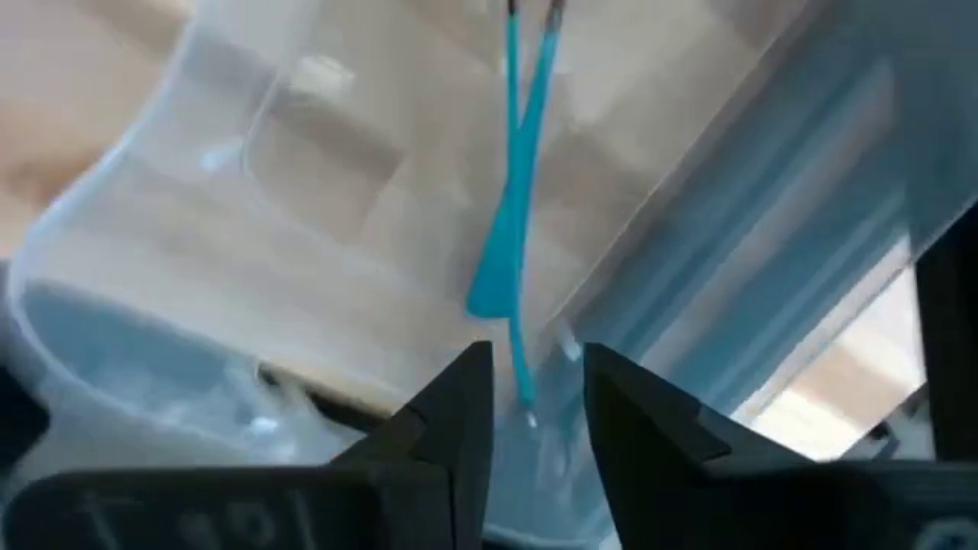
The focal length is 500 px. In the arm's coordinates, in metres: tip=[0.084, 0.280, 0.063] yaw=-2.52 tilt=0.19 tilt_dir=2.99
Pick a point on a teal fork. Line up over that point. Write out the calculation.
Teal fork: pixel (509, 229)
Going straight down, the gripper lands at: (499, 234)
Offset right in the image ~ 0.003 m
Offset up in the image ~ 0.001 m
Image right, in the arm's axes = (cos(yaw), sin(yaw)) = (cos(-2.52), sin(-2.52)) = (-0.813, -0.582)
Image up, in the arm's axes = (-sin(yaw), cos(yaw)) = (0.582, -0.813)
Move = offset right * image right + offset up * image up = 0.003 * (-0.813, -0.582) + 0.001 * (0.582, -0.813) = (-0.002, -0.003) m
Target = tip + move = (0.084, 0.280) + (-0.002, -0.003) = (0.082, 0.277) m
Length of the move = sqrt((-0.002)**2 + (-0.003)**2) = 0.004 m
Lined up before moving (within 0.02 m)? 0.004 < 0.02, so yes
